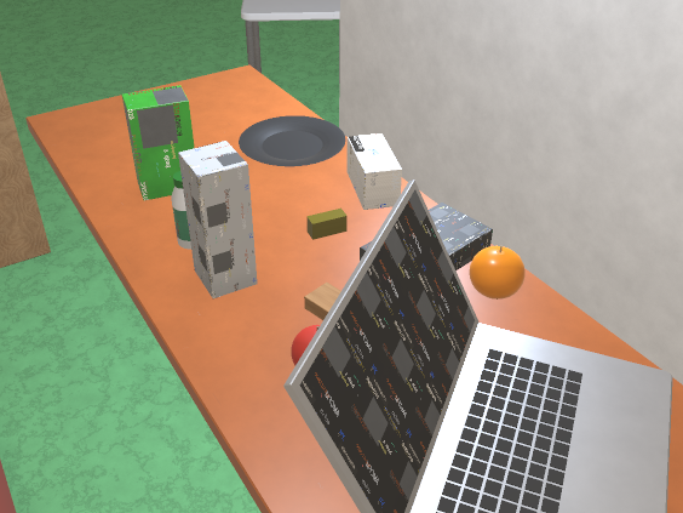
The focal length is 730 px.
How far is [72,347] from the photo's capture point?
196.3 cm

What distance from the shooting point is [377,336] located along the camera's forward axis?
73.5 centimetres

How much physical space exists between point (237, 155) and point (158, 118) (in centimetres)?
26.5

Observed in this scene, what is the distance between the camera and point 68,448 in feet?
5.571

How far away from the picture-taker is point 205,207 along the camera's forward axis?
3.006 feet

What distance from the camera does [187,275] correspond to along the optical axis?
3.428 feet

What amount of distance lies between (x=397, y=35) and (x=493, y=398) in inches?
37.85

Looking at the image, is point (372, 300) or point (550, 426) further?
point (550, 426)

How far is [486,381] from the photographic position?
0.872m

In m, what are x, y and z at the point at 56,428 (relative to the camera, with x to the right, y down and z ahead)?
(-0.684, 0.412, 1.743)

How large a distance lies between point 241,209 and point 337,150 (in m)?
0.405

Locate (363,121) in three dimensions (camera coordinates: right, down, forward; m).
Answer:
(0.055, -0.331, 1.802)

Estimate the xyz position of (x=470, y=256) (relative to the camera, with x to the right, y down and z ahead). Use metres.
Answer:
(0.187, 0.000, 1.068)

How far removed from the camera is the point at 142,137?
1.137m

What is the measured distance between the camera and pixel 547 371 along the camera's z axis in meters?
0.885

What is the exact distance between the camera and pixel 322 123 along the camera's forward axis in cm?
140.0

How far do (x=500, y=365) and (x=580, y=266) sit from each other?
0.507m

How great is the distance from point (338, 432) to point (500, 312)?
40.9 centimetres

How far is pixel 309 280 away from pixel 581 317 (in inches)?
14.60
